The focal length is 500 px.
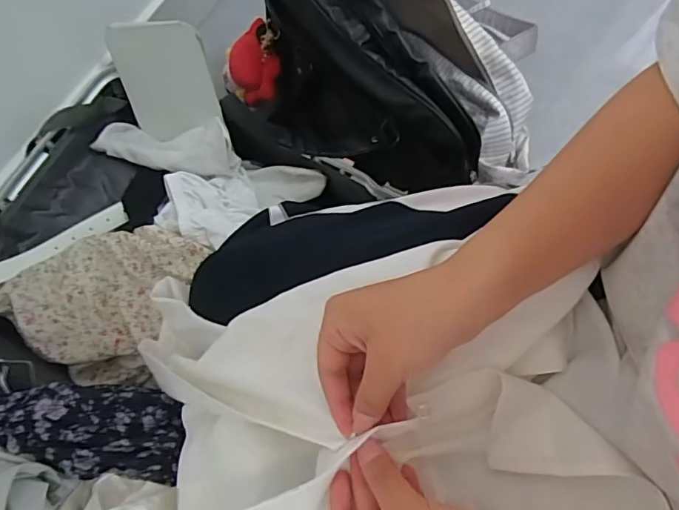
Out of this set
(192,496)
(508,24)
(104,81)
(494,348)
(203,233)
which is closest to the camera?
(494,348)

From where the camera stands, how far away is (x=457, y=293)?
0.254m

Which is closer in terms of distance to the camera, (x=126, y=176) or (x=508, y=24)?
(x=126, y=176)

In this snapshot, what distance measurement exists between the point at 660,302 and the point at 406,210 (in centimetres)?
19.0

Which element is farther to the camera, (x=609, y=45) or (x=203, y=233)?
(x=609, y=45)

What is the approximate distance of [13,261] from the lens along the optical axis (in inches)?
24.51

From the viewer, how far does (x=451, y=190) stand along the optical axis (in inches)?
17.08

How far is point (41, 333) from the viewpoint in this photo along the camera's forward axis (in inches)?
23.42

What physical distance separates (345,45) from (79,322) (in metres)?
0.452

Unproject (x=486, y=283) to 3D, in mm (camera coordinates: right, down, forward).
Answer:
(74, 14, 256)

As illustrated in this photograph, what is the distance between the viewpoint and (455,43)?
0.637 metres

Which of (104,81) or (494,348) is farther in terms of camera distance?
(104,81)

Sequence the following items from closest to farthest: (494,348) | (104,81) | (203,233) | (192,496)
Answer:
1. (494,348)
2. (192,496)
3. (203,233)
4. (104,81)

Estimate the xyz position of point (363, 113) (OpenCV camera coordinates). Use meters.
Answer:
(0.033, -0.195, 0.691)

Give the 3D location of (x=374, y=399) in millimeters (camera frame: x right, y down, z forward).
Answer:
(19, 80, 280)

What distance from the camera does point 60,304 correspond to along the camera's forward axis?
607 millimetres

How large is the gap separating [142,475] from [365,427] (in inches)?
11.21

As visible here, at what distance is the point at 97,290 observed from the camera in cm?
60.2

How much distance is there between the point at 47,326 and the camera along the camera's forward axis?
600 mm

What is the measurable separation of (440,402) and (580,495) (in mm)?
97

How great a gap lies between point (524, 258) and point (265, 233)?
254mm

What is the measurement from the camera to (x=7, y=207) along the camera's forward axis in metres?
0.607

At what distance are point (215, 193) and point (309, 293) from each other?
12.61 inches
